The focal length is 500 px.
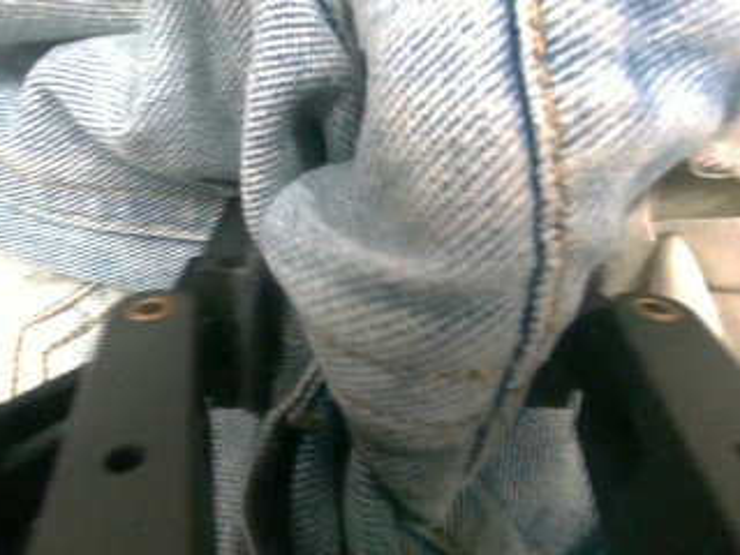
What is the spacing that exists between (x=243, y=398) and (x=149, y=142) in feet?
0.174

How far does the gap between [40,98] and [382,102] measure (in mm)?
84

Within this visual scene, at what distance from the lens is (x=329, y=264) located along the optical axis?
0.233 feet

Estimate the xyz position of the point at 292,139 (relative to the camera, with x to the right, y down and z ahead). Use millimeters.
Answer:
(-13, -23, 82)

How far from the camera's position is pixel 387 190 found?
0.214ft

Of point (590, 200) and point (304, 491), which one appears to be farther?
point (304, 491)

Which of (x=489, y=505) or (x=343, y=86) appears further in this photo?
(x=489, y=505)

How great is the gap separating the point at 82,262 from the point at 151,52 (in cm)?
5.3

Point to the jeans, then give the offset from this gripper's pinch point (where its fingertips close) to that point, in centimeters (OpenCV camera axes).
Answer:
(431, 209), offset (0.9, -0.4, -4.5)

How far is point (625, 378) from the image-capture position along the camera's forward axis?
0.070 meters

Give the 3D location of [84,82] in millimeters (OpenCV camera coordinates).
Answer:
(-58, -40, 98)

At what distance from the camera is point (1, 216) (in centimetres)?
11.7

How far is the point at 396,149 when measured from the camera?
0.062 m

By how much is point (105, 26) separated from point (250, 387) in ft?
0.263

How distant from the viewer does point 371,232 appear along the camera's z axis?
0.069 metres

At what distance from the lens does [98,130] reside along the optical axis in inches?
3.87

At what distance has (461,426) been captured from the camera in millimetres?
80

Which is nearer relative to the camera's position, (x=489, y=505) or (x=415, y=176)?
(x=415, y=176)
